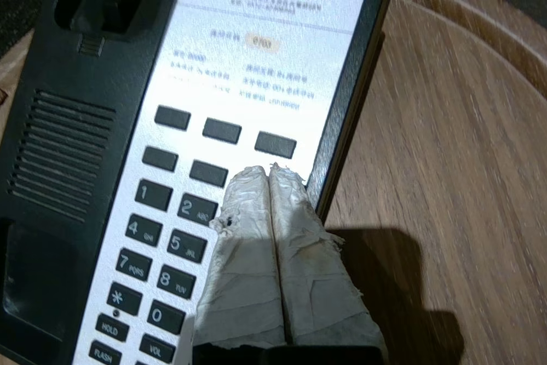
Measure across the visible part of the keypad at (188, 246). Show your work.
Actual span: about 1.4 cm
Endpoints: (169, 239), (203, 252)
Span in the image = sqrt((203 - 169)^2 + (252 - 239)^2) = 36 px
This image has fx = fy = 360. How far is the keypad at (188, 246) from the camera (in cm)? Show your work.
Distance from the camera = focal length * actual span / span in the image = 360 * 1.4 / 36 = 14.0 cm
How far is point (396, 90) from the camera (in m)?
0.17
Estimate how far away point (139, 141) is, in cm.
14.1
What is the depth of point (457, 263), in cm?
15.1
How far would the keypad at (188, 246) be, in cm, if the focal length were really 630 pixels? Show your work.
Distance from the camera = focal length * actual span / span in the image = 630 * 1.4 / 36 = 24.5 cm
